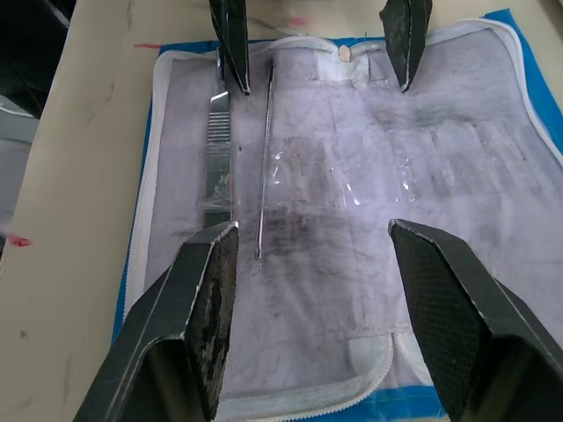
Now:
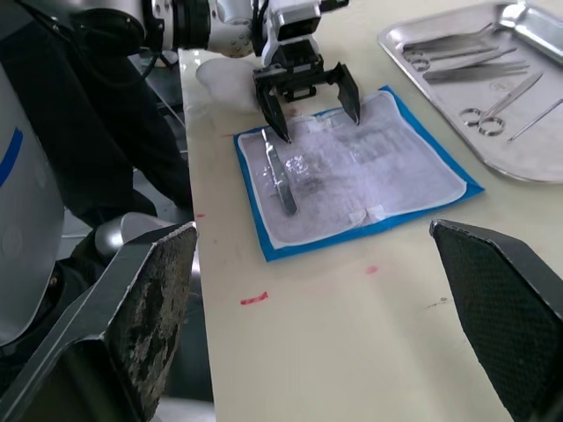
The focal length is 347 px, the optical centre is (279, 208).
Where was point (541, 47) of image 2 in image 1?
out of view
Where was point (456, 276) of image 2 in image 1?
on the gripper
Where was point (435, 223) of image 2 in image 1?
on the gripper
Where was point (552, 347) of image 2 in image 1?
on the gripper
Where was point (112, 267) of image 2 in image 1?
on the gripper
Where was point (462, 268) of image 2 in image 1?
on the gripper
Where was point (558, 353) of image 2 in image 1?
on the gripper
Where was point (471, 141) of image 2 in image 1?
out of view
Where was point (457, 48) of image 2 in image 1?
out of view
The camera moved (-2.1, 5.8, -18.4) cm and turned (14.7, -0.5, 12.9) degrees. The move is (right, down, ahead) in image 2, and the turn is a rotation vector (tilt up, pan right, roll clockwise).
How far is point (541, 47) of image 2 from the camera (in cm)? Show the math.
In image 1: out of view, so can't triangulate
Depth ≈ 41.1 cm
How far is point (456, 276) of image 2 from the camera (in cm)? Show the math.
In image 1: it moves with the camera, so can't triangulate
Depth ≈ 8.9 cm
